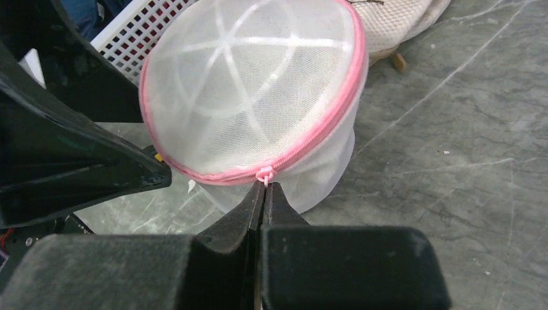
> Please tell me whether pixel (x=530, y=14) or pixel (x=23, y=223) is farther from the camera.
Pixel (x=530, y=14)
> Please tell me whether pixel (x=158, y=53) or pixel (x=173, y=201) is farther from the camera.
Pixel (x=173, y=201)
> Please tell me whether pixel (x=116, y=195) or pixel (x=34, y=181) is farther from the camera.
Pixel (x=116, y=195)
